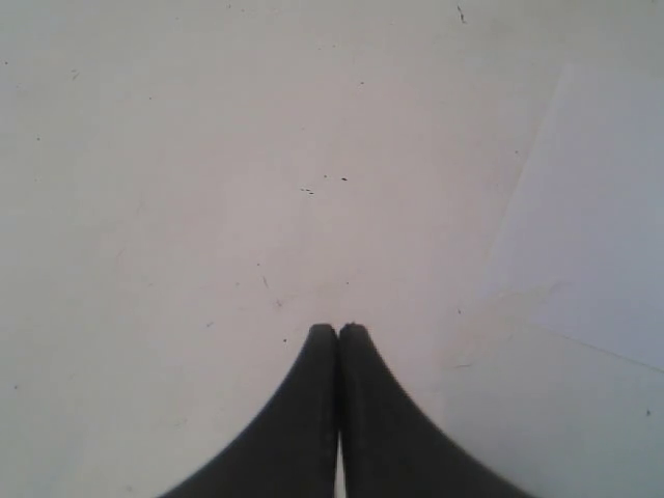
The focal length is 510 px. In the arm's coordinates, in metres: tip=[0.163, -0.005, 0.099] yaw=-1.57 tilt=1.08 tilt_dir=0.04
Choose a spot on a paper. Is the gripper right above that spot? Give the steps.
Paper: pixel (582, 233)
Going straight down, the gripper lands at: (355, 492)
Gap right in the image ≈ 0.125 m
Gap up in the image ≈ 0.122 m
Image right, in the arm's axes = (cos(yaw), sin(yaw)) = (cos(-1.57), sin(-1.57)) = (0.001, -1.000)
Image up, in the arm's axes = (-sin(yaw), cos(yaw)) = (1.000, 0.001)
Move = gap right · image right + gap up · image up = 0.125 · (0.001, -1.000) + 0.122 · (1.000, 0.001) = (0.122, -0.125) m
Goal = tip + move = (0.163, -0.005) + (0.122, -0.125) = (0.285, -0.130) m
Length of the move = √(0.122² + (-0.125)²) = 0.175 m
Lined up (within 0.02 m)? 0.175 ≥ 0.02, so no
